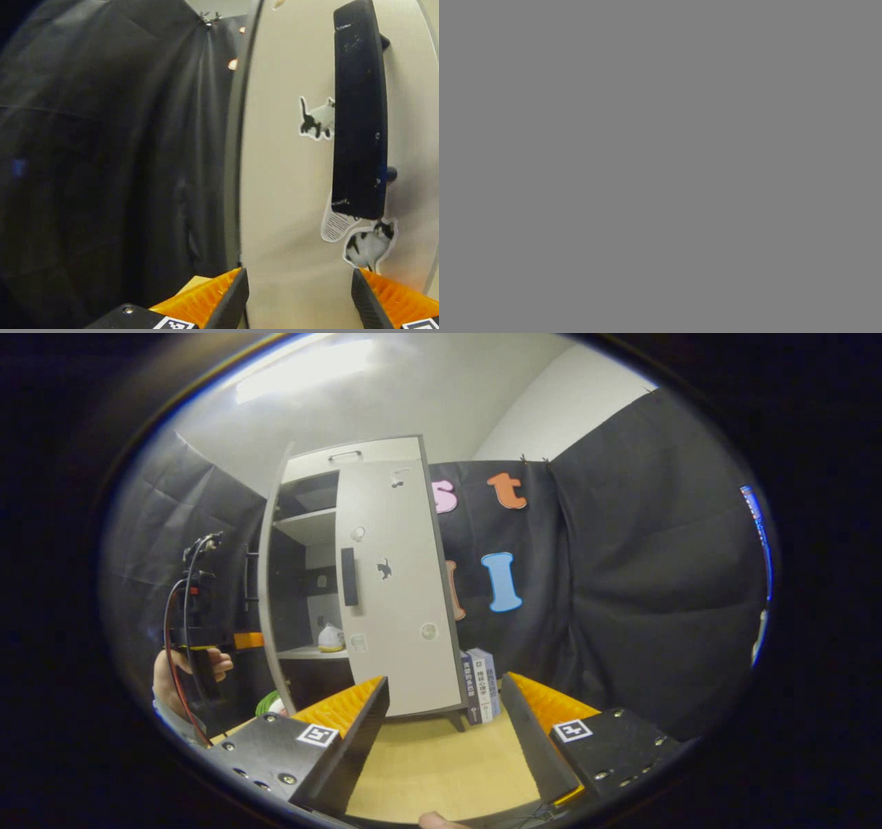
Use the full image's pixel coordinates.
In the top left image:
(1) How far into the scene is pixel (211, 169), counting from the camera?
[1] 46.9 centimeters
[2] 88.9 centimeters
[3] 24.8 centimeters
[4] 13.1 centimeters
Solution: [2]
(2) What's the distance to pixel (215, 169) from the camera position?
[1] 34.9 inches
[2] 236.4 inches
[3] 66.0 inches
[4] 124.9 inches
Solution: [1]
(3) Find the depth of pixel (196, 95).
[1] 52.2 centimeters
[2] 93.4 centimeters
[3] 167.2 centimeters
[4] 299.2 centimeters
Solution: [2]
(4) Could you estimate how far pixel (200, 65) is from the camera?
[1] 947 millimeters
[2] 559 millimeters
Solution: [1]
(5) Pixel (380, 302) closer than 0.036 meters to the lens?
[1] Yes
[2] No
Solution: [2]
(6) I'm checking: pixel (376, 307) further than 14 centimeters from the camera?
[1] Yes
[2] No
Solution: [2]
